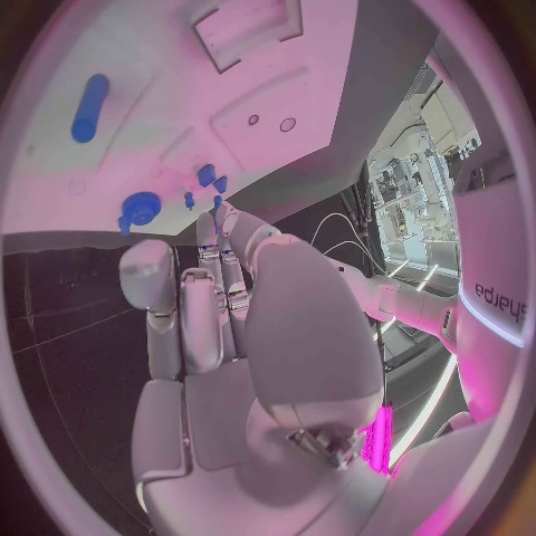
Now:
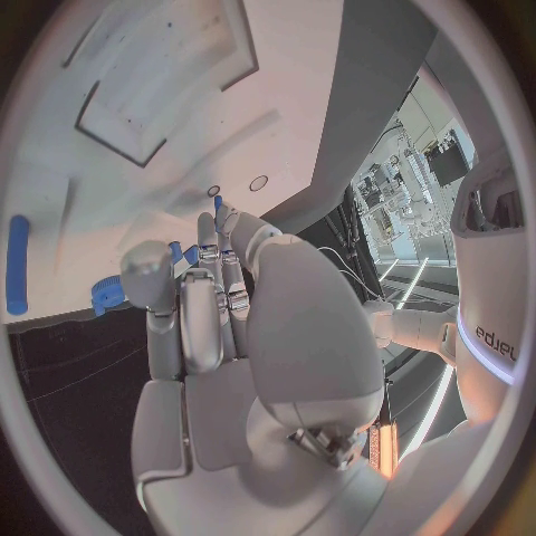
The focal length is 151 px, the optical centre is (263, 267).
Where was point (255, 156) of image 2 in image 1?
[288, 100]
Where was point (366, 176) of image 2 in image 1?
[385, 170]
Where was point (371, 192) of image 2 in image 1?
[388, 187]
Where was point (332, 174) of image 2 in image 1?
[349, 141]
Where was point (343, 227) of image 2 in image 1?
[356, 207]
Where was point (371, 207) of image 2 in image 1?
[387, 201]
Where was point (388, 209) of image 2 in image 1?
[403, 206]
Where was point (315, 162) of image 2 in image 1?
[335, 122]
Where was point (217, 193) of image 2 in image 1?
[254, 125]
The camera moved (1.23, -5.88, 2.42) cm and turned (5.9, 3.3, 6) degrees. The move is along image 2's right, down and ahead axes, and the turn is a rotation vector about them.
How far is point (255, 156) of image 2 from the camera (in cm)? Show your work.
Same point in image 1: (288, 100)
Lens distortion: too large to triangulate
Depth by eye ≈ 11.9 cm
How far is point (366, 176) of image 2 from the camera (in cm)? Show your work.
Same point in image 1: (385, 170)
Lens distortion: too large to triangulate
Depth by eye ≈ 275.1 cm
